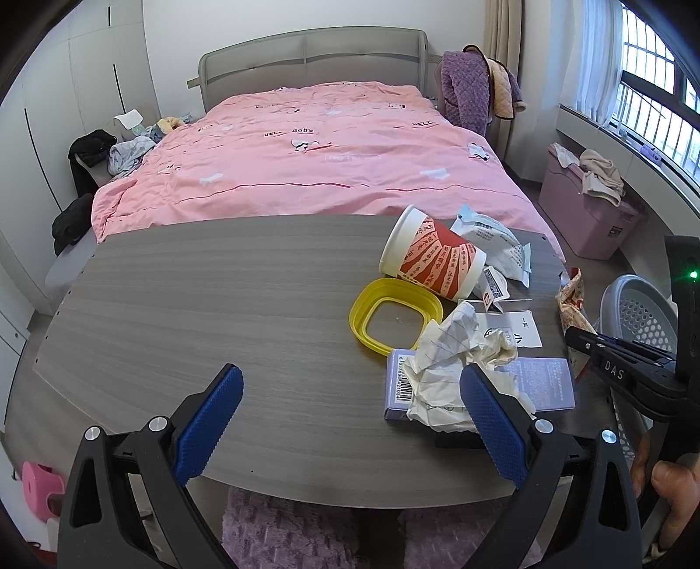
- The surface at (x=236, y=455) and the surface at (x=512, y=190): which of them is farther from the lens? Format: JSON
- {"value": "surface at (x=512, y=190)"}
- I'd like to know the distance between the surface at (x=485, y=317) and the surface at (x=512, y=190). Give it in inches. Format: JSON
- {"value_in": 23.1}
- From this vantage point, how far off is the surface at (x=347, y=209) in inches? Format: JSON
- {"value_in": 19.8}
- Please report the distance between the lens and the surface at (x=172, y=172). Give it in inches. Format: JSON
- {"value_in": 28.1}
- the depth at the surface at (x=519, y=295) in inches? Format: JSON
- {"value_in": 9.7}
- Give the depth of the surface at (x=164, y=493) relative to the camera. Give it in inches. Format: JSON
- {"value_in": 1.6}
